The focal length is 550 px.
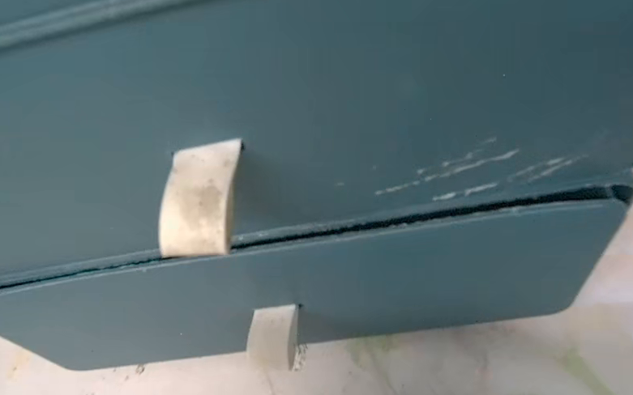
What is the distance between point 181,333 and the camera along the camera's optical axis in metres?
0.185

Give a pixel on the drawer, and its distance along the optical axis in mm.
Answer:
[404, 299], 175 mm

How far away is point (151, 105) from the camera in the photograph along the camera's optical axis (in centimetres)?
9.7

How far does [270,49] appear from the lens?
88 mm

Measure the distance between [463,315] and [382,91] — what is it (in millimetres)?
109

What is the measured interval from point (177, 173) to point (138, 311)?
78 mm

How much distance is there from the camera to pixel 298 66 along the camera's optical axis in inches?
3.63

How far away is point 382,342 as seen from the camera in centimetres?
20.3

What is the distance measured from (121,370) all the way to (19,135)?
13.6 centimetres

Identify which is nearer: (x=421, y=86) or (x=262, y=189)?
(x=421, y=86)

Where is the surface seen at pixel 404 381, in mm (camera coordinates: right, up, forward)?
(29, -59, 196)

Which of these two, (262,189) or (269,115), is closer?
(269,115)

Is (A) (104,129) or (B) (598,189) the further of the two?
(B) (598,189)

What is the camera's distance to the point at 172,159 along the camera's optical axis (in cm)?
11.0

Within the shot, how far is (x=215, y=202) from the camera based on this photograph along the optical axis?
10.0 centimetres

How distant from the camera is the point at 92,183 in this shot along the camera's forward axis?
0.115 meters

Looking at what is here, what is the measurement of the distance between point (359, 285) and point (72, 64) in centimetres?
10.3

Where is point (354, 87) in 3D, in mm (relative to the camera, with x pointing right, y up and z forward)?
(6, 18, 98)
